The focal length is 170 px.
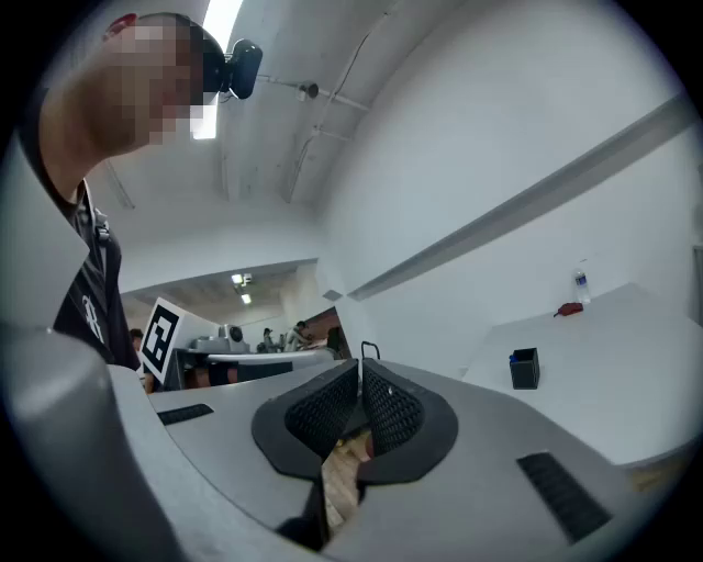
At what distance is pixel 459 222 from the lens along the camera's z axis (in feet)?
2.587

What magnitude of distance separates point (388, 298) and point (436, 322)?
48.7cm

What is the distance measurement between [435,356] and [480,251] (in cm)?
86.0

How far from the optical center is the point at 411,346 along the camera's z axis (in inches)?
53.57

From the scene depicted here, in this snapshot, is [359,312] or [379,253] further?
[359,312]

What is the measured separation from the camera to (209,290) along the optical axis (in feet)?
10.231

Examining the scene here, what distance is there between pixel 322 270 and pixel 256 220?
0.935 metres

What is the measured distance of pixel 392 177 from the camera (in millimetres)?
1066

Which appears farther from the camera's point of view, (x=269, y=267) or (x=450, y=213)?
(x=269, y=267)

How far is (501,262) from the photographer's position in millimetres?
736

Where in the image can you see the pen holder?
(524, 368)

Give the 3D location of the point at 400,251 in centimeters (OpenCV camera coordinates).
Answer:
(32.6, -18.8, 115.0)

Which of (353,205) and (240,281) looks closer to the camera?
(353,205)

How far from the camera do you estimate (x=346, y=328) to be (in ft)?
6.104

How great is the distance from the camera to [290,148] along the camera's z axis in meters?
1.332

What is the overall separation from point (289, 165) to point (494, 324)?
227.0 cm

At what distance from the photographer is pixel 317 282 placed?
6.513ft

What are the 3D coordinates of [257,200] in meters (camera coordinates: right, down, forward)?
(-1.138, -0.915, 1.680)
